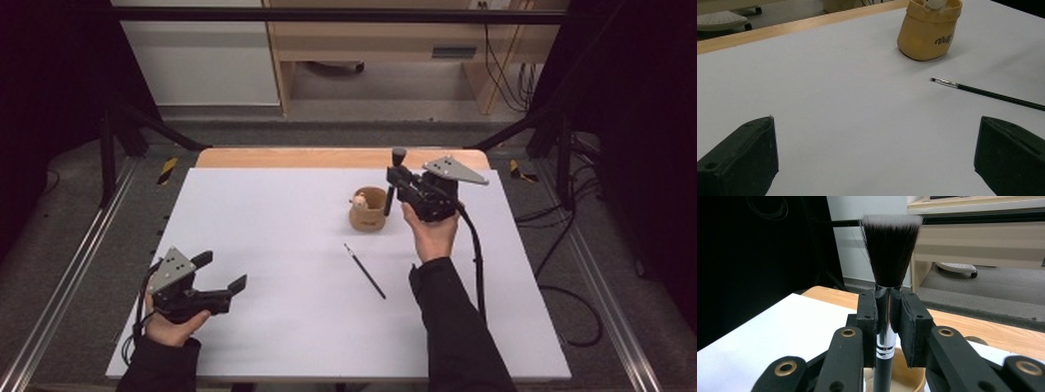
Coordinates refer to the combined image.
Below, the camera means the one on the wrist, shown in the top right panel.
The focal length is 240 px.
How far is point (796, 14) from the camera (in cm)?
207.5
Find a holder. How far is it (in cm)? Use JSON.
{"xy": [928, 26], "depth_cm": 33.2}
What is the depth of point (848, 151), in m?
0.239
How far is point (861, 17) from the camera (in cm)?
49.3
